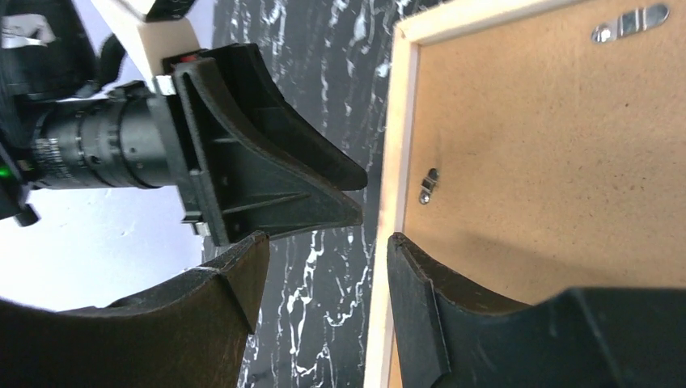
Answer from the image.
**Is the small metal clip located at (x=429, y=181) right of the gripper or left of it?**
Right.

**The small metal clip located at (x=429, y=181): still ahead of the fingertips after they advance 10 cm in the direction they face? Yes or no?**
No.

